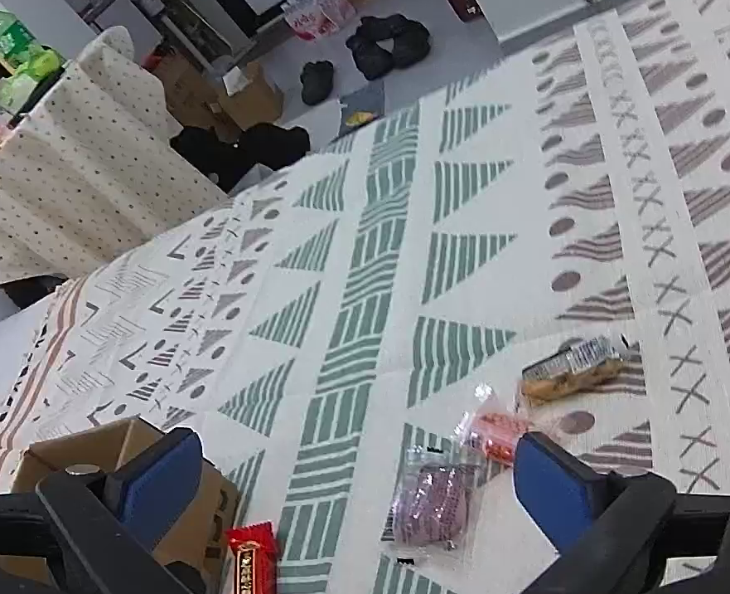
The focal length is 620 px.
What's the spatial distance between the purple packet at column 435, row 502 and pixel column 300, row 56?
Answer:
246.6 centimeters or so.
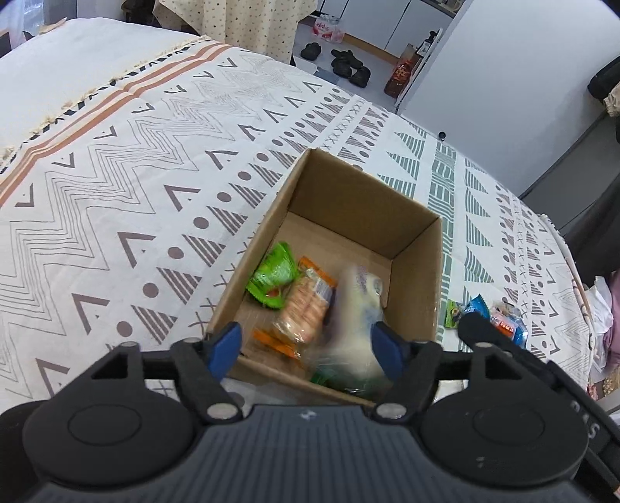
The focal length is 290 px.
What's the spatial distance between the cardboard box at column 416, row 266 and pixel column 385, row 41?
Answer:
260.6 centimeters or so.
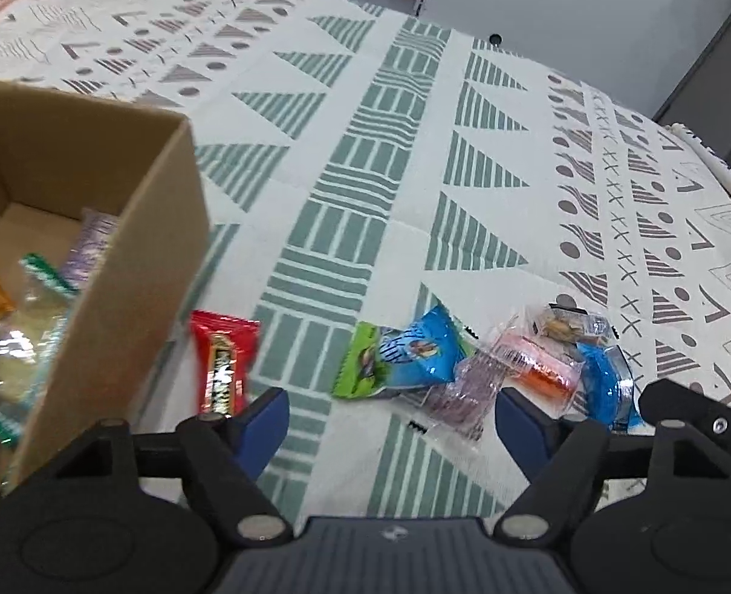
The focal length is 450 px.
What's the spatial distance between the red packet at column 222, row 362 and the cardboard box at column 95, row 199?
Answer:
11.2 centimeters or so.
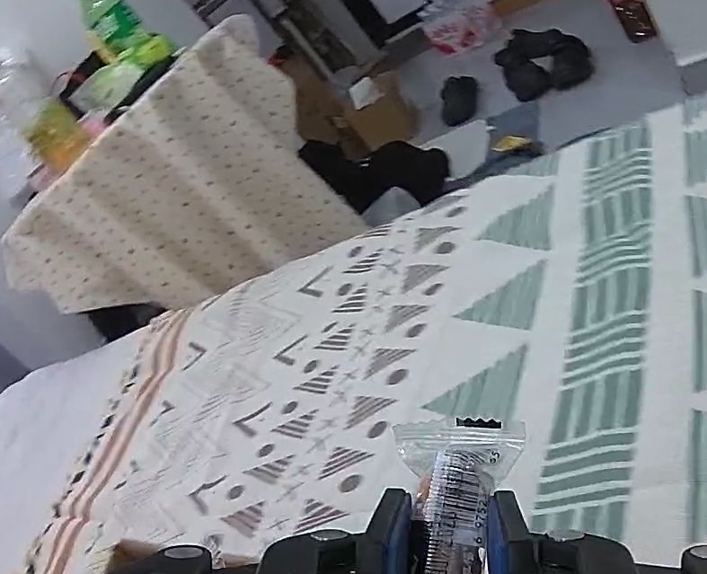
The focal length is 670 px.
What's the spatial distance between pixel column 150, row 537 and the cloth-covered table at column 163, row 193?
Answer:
56.3 centimeters or so.
